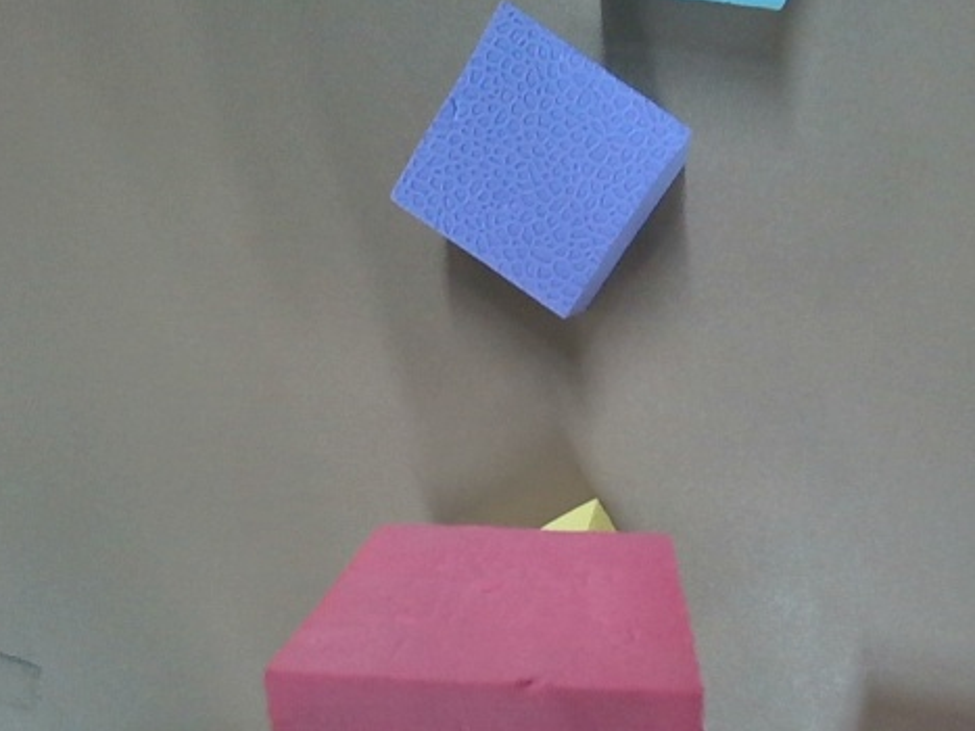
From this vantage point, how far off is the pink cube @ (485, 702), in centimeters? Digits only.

11

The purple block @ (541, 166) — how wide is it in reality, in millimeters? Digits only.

61

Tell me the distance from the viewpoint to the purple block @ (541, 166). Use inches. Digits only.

9

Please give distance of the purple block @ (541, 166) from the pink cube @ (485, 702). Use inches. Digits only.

6

